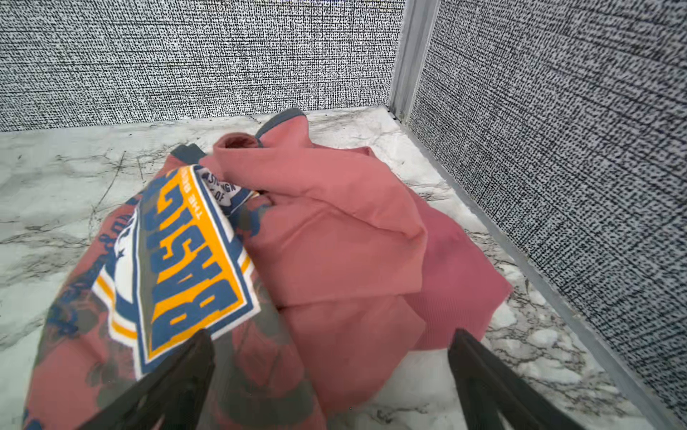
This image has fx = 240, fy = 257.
Query: Tell me the horizontal and vertical moves to align the end effector with the salmon-red T-shirt at (326, 223). Reply in plain English.
Result: Lining up the fingers on the salmon-red T-shirt at (326, 223) means moving them 0.3 centimetres left and 0.8 centimetres up.
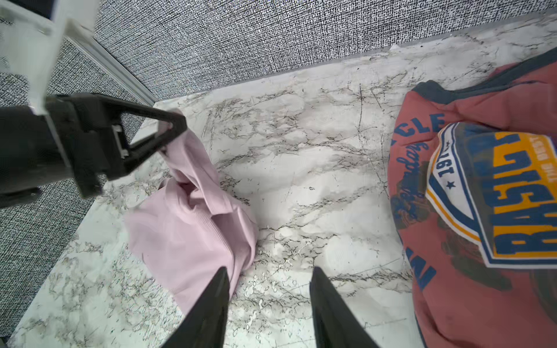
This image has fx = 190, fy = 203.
Query: Tell me the horizontal and vertical moves to align the end effector with the peak at (187, 156). Reply in plain English.
Result: Lining up the fingers on the peak at (187, 156) means moving them 8.6 centimetres left and 0.5 centimetres up.
